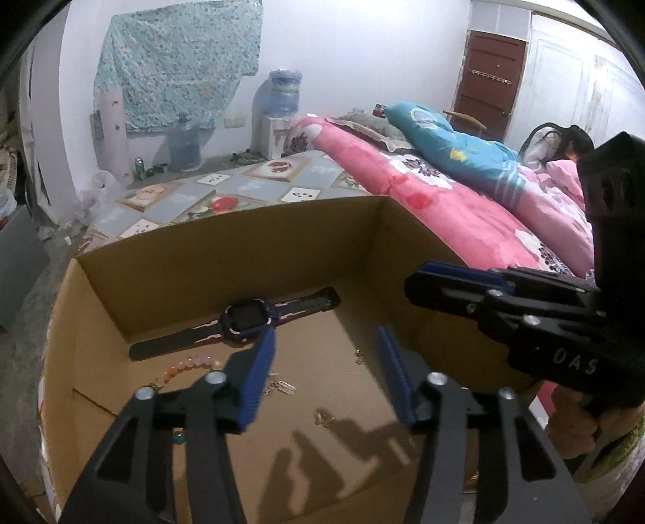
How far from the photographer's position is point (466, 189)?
1.745ft

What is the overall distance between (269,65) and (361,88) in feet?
2.812

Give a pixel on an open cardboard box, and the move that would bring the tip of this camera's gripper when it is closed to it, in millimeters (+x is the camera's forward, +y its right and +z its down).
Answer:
(226,258), offset (75, -84, -46)

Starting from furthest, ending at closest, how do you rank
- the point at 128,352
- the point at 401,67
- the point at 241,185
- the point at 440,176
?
the point at 401,67 → the point at 440,176 → the point at 241,185 → the point at 128,352

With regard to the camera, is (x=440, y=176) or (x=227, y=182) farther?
(x=440, y=176)

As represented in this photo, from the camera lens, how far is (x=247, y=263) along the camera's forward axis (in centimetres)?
21.9

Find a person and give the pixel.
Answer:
(573, 141)

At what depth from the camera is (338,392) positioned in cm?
20.1

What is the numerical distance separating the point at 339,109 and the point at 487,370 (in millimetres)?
2307

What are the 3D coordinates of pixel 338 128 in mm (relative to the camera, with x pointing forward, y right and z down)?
(713, 51, -468)

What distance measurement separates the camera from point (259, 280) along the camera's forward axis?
0.239 m

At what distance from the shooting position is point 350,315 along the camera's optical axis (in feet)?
0.864

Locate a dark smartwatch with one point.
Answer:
(246,317)

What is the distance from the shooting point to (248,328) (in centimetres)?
22.2

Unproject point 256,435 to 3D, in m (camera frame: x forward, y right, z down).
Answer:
(0.163, -0.053, 0.131)

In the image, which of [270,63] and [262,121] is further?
[262,121]

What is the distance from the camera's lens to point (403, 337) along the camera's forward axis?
25.1 cm

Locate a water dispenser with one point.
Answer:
(278,112)

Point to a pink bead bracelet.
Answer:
(190,365)

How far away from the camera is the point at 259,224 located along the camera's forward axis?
20.0 cm

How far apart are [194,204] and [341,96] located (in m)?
2.037

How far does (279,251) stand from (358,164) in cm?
41.2
